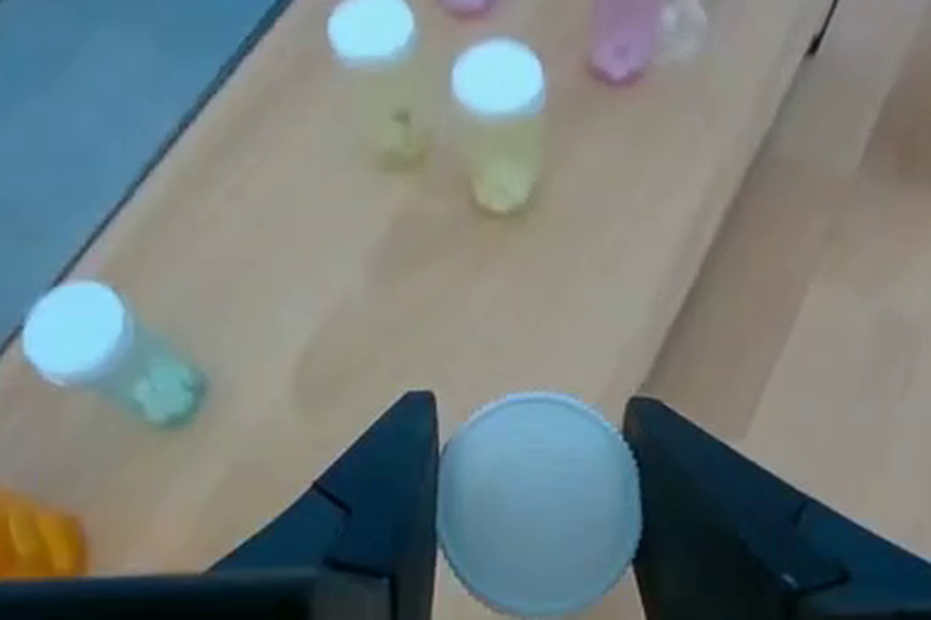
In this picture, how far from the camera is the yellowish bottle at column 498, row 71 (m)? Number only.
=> 0.226
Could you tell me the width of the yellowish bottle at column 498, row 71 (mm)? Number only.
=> 24
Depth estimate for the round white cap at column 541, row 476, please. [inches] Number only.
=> 3.7
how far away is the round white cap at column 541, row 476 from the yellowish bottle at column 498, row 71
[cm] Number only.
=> 15.9
